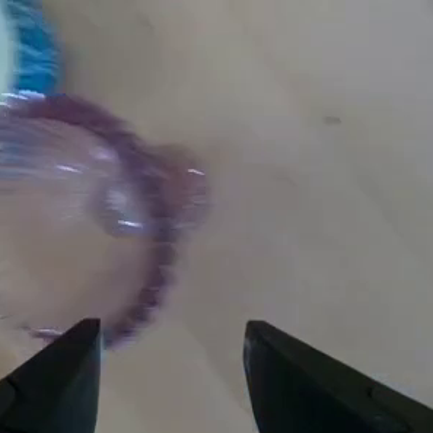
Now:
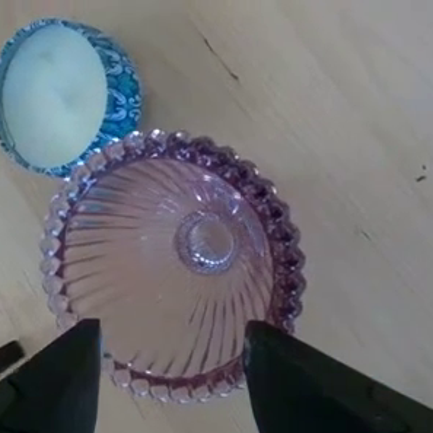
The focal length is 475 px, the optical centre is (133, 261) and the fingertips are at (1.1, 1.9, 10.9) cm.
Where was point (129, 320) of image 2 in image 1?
[48, 284]
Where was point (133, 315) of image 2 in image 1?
[52, 280]
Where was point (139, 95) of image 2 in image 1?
[54, 49]
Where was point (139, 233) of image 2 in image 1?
[42, 198]
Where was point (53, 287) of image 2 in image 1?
out of view
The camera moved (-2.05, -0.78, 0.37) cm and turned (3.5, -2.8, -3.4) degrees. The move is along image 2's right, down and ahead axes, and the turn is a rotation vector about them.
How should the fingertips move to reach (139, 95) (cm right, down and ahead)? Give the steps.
Same point in image 1: (54, 49)
Lens distortion: small
Corrected for the turn = (54, 49) rotated by (-3.5, 2.8, 3.4) degrees = (91, 81)
Parallax in x = 91 - 139 = -48 px
Pixels from centre = 91 - 133 = -42 px
Depth = (focal length * move right - pixels from centre * move ahead) / parallax = (475 * (-2.05) - (-42) * 0.37) / (-48) = (-973.75 - (-15.54)) / (-48) = -958.21 / (-48) = 20.0 cm
Right of the camera = (x - centre x) * depth / focal length = (139 - 133) * 20.0 / 475 = 0.3 cm
Down from the camera = (y - centre y) * depth / focal length = (95 - 261) * 20.0 / 475 = -7.0 cm
From the fingertips = (right, down, depth) - fingertips = (0.3, -7.0, 20.0) - (1.1, 1.9, 10.9) = (-0.8, -8.9, 9.1) cm
Between the fingers? no
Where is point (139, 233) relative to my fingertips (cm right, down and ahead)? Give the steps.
Same point in image 1: (42, 198)
Lens distortion: small
Corrected for the turn = (42, 198) rotated by (-3.5, 2.8, 3.4) degrees = (69, 223)
Parallax in x = 69 - 139 = -70 px
Pixels from centre = 69 - 133 = -64 px
Depth = (focal length * move right - pixels from centre * move ahead) / parallax = (475 * (-2.05) - (-64) * 0.37) / (-70) = (-973.75 - (-23.68)) / (-70) = -950.07 / (-70) = 13.6 cm
Right of the camera = (x - centre x) * depth / focal length = (139 - 133) * 13.6 / 475 = 0.2 cm
Down from the camera = (y - centre y) * depth / focal length = (233 - 261) * 13.6 / 475 = -0.8 cm
From the fingertips = (right, down, depth) - fingertips = (0.2, -0.8, 13.6) - (1.1, 1.9, 10.9) = (-0.9, -2.7, 2.7) cm
Between the fingers? no
